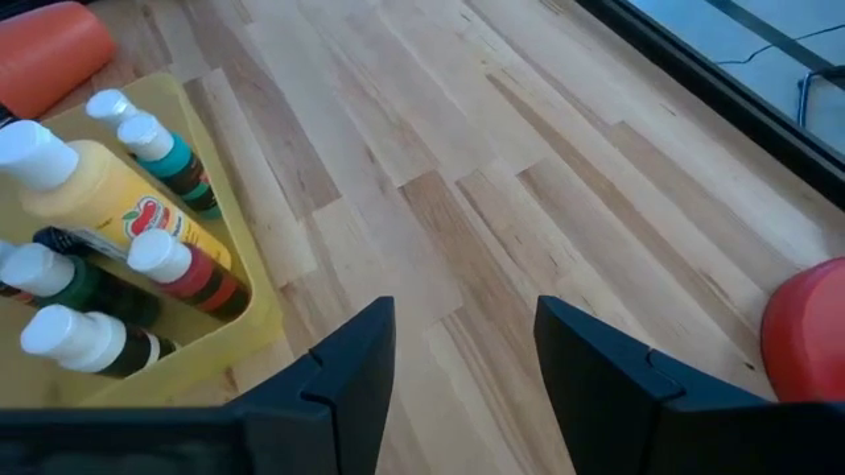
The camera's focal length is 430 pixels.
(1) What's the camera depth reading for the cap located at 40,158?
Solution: 20.3 centimeters
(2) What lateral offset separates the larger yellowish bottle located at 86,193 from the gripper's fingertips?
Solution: left by 19.2 centimeters
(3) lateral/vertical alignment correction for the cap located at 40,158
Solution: left by 19.9 centimeters, up by 2.0 centimeters
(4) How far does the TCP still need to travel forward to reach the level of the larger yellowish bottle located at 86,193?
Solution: 12.0 centimeters
